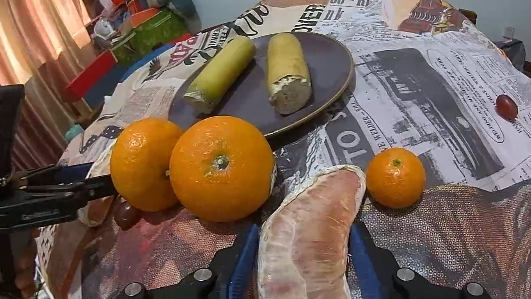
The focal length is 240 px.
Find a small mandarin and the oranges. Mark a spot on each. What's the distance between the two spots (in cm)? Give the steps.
Small mandarin: at (394, 176), depth: about 11.6 cm
Oranges: at (144, 165), depth: about 12.7 cm
Difference across the image: about 14.4 cm
Depth difference = 12.7 - 11.6 = 1.1 cm
Distance = sqrt(difference across the image^2 + depth difference^2) = sqrt(14.4^2 + 1.1^2) = 14.4 cm
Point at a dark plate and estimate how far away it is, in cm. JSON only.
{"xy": [332, 67], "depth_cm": 20.7}
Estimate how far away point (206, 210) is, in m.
0.12
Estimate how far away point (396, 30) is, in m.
0.29
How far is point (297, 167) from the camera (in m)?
0.16
